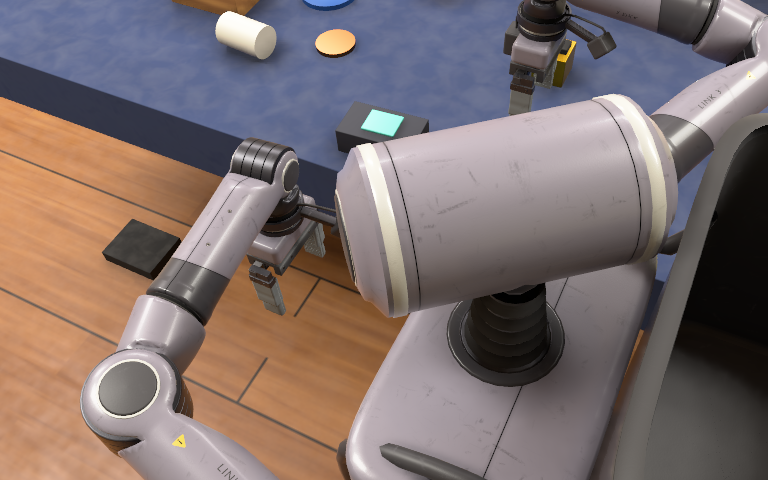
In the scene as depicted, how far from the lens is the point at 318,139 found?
1.267m

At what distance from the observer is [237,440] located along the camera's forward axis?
173.3cm

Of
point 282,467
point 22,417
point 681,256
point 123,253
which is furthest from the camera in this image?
point 123,253

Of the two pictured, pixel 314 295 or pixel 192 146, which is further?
pixel 314 295

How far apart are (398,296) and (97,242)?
6.120 ft

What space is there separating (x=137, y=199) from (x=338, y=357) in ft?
2.873

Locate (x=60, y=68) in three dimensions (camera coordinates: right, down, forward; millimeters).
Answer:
(-652, -346, 1438)

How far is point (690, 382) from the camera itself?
0.693m

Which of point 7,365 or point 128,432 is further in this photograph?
point 7,365

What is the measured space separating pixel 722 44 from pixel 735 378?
40.1cm

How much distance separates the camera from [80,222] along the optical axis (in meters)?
2.196

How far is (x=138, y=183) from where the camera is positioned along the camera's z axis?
2283mm

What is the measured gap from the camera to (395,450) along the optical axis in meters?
0.559

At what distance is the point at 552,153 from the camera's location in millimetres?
491

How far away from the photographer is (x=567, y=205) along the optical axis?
486 mm

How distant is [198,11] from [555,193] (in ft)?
4.106

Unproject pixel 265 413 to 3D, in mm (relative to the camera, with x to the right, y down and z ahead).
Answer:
(-294, 431, 1772)

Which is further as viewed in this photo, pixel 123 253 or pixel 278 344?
pixel 123 253

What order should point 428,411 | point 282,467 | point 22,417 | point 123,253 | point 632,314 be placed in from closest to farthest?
point 428,411, point 632,314, point 282,467, point 22,417, point 123,253

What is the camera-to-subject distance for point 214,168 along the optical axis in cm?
140.5

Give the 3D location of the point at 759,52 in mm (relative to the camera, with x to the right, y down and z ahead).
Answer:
(433, -216, 822)

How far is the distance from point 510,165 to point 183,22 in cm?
121.3

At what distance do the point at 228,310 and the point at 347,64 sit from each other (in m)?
0.864
